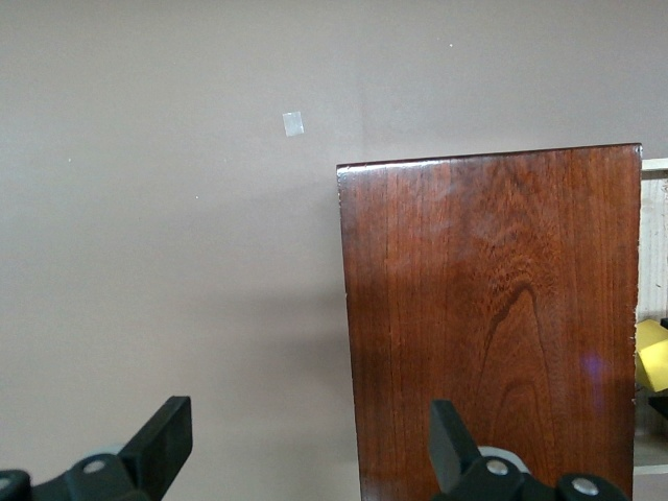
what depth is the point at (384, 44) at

52.4cm.

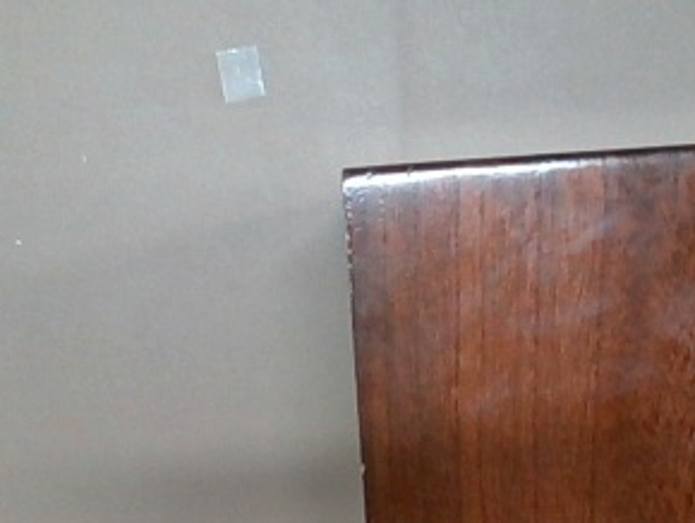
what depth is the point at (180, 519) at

56.0cm.

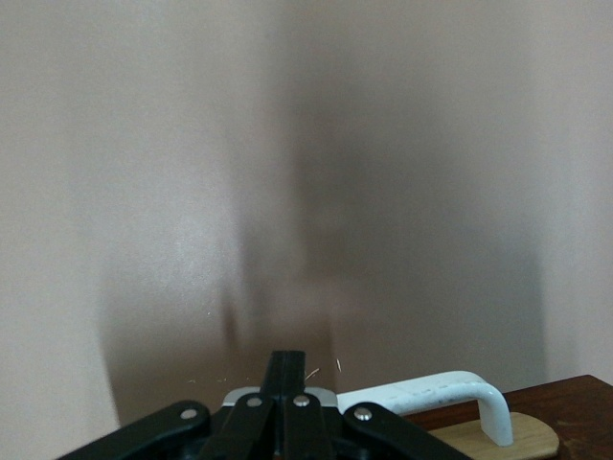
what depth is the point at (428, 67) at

28.4cm.

